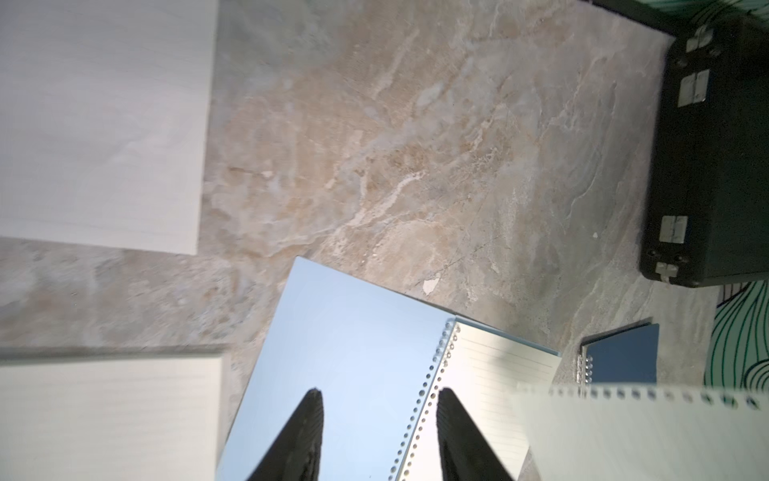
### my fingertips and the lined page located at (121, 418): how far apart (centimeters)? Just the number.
26.0

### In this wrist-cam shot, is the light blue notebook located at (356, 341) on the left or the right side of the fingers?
left

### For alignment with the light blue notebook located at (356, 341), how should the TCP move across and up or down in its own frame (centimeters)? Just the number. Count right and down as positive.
-2.4, 11.6

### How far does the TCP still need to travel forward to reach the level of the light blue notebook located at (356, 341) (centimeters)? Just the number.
13.8

